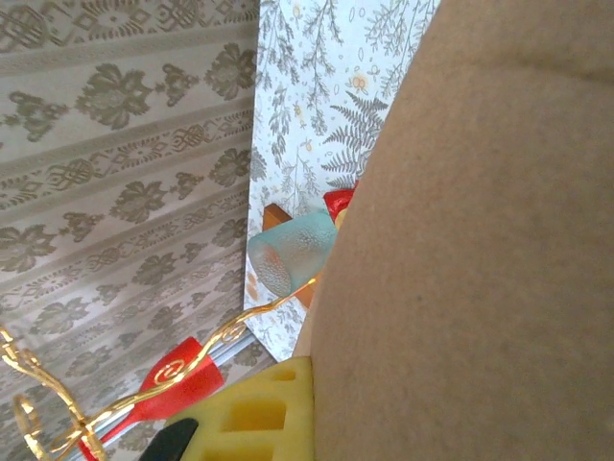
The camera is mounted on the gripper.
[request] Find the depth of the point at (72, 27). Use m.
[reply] I'd say 0.306m.
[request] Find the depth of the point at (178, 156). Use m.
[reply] I'd say 0.464m.
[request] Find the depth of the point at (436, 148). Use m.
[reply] I'd say 0.067m.
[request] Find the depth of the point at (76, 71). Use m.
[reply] I'd say 0.328m.
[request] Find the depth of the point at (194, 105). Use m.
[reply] I'd say 0.433m.
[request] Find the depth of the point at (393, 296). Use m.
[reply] I'd say 0.065m.
